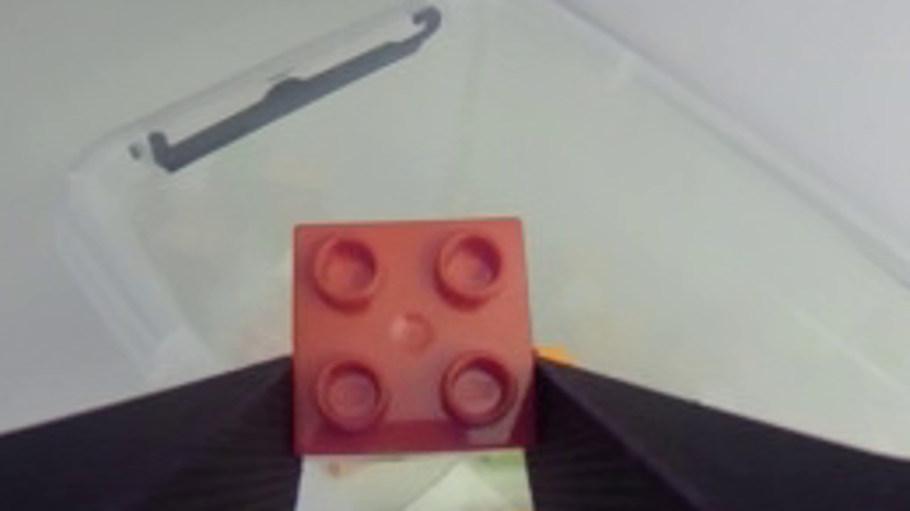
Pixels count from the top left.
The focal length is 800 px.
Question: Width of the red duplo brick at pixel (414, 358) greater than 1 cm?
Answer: yep

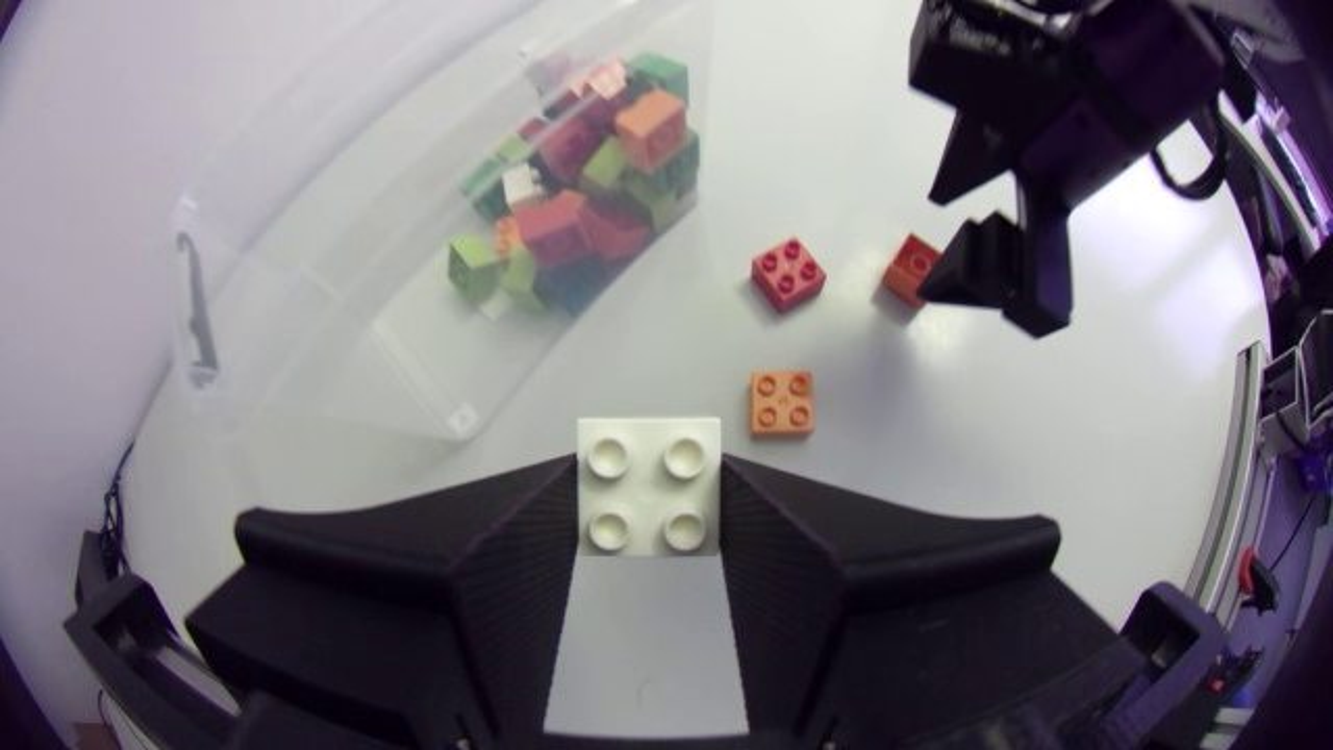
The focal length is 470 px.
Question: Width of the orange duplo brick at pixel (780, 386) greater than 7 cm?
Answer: nope

